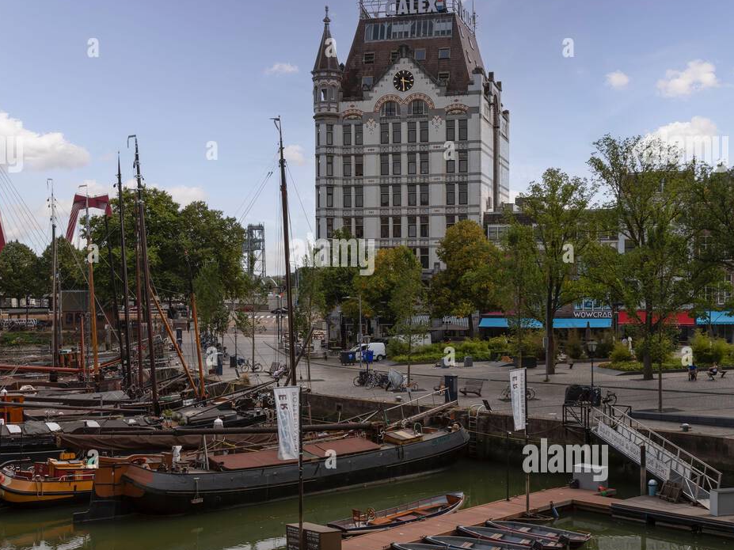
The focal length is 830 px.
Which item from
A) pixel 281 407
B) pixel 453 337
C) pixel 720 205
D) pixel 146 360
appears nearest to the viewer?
pixel 281 407

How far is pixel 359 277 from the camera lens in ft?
243

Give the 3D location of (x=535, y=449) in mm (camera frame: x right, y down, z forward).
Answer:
(7051, 7335, 35132)

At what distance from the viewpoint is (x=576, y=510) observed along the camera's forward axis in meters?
28.2

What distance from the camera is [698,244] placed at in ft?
149

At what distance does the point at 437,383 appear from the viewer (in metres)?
50.5

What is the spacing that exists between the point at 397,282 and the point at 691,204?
84.4ft

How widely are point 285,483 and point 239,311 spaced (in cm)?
4753

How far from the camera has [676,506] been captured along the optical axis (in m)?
26.4

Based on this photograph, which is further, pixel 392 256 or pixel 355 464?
pixel 392 256

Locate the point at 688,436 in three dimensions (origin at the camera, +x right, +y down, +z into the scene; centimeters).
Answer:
(1158, 583, 3050)

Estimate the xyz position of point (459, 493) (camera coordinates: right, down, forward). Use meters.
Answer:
(3.24, 7.67, 29.27)

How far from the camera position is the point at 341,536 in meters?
22.5

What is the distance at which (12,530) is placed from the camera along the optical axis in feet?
86.6

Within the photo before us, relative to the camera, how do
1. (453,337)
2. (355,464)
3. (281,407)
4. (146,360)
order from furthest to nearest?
(453,337) > (146,360) > (355,464) > (281,407)

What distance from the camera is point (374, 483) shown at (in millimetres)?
33074

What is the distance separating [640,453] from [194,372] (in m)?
34.9

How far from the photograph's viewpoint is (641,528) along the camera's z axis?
26.0 m

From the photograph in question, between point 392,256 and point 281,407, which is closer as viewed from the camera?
point 281,407

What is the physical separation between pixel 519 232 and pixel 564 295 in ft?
16.1

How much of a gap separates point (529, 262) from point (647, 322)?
9565 millimetres

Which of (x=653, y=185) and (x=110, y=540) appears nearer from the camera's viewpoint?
(x=110, y=540)

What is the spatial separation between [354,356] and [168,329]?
73.7 ft
